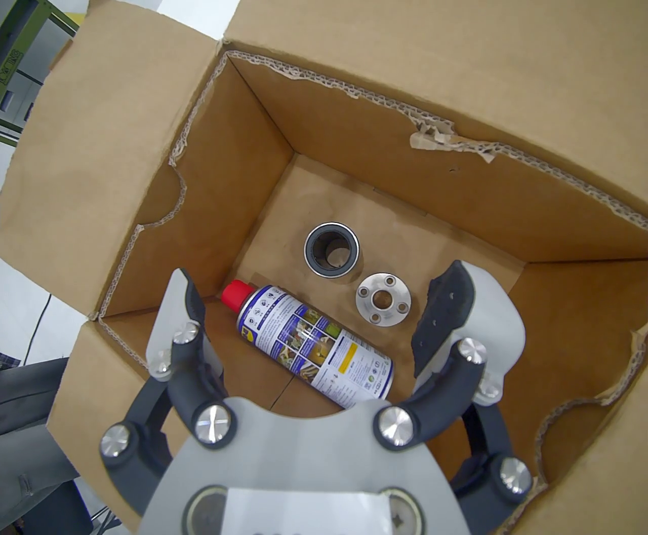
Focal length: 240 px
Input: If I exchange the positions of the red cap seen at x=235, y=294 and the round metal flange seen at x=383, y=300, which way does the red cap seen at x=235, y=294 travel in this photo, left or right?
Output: right
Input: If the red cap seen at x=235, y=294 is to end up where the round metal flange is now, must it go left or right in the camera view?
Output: right
